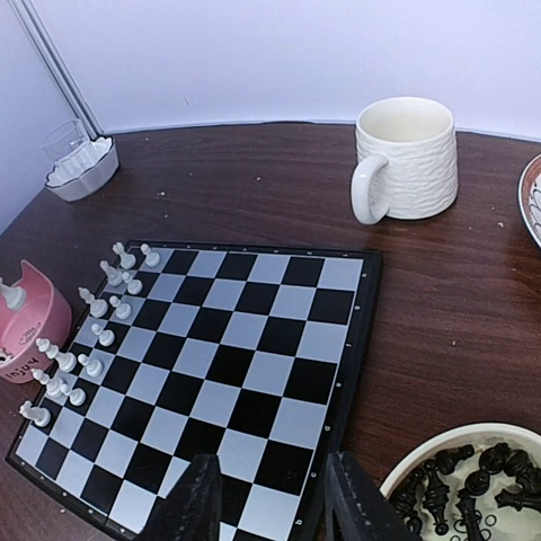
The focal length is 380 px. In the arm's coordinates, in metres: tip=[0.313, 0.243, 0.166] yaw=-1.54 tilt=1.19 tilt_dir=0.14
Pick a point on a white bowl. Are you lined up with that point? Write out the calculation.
White bowl: pixel (525, 524)
Going straight down, the gripper lands at: (344, 519)
Error right in the image ≈ 0.110 m
Error up in the image ≈ -0.028 m
Image right, in the arm's axes = (cos(yaw), sin(yaw)) = (cos(-1.54), sin(-1.54)) = (0.031, -1.000)
Image up, in the arm's axes = (-sin(yaw), cos(yaw)) = (1.000, 0.031)
Move = error right × image right + error up × image up = 0.110 × (0.031, -1.000) + (-0.028) × (1.000, 0.031) = (-0.025, -0.111) m
Target = tip + move = (0.313, 0.243) + (-0.025, -0.111) = (0.288, 0.132) m
Length of the move = √((-0.025)² + (-0.111)²) = 0.114 m
Lined up (within 0.02 m)? 0.114 ≥ 0.02, so no
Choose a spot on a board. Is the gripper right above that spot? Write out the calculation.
Board: pixel (232, 363)
Going straight down, the gripper lands at: (344, 519)
Error right in the image ≈ -0.069 m
Error up in the image ≈ 0.119 m
Image right, in the arm's axes = (cos(yaw), sin(yaw)) = (cos(-1.54), sin(-1.54)) = (0.031, -1.000)
Image up, in the arm's axes = (-sin(yaw), cos(yaw)) = (1.000, 0.031)
Move = error right × image right + error up × image up = -0.069 × (0.031, -1.000) + 0.119 × (1.000, 0.031) = (0.117, 0.073) m
Target = tip + move = (0.313, 0.243) + (0.117, 0.073) = (0.430, 0.316) m
Length of the move = √(0.117² + 0.073²) = 0.138 m
Lined up (within 0.02 m)? 0.138 ≥ 0.02, so no
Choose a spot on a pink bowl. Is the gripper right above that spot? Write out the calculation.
Pink bowl: pixel (5, 329)
Going straight down, the gripper lands at: (344, 519)
Error right in the image ≈ -0.383 m
Error up in the image ≈ 0.197 m
Image right, in the arm's axes = (cos(yaw), sin(yaw)) = (cos(-1.54), sin(-1.54)) = (0.031, -1.000)
Image up, in the arm's axes = (-sin(yaw), cos(yaw)) = (1.000, 0.031)
Move = error right × image right + error up × image up = -0.383 × (0.031, -1.000) + 0.197 × (1.000, 0.031) = (0.185, 0.389) m
Target = tip + move = (0.313, 0.243) + (0.185, 0.389) = (0.498, 0.632) m
Length of the move = √(0.185² + 0.389²) = 0.431 m
Lined up (within 0.02 m)? 0.431 ≥ 0.02, so no
